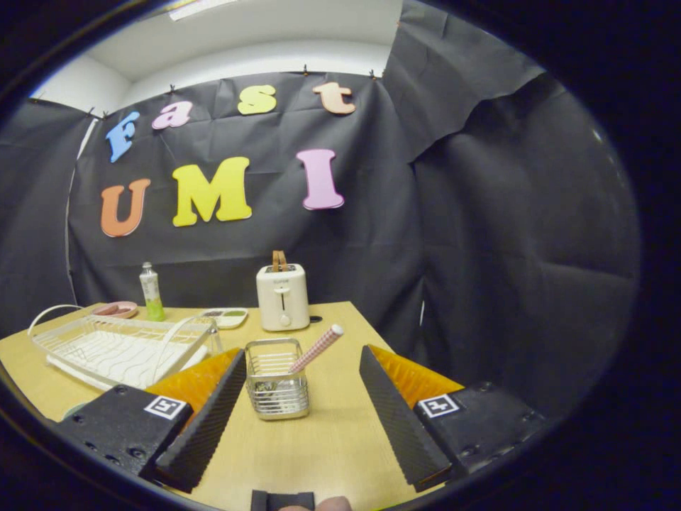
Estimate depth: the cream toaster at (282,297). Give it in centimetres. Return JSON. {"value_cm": 52.2}
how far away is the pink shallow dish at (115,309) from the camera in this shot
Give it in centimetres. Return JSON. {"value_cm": 51.4}
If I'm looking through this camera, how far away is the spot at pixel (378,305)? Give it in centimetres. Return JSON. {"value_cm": 94.9}
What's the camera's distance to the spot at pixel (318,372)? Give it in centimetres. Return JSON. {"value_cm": 33.3}
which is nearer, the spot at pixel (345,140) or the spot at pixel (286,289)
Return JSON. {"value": "spot at pixel (286,289)"}
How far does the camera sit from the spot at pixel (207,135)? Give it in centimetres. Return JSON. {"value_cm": 73.5}
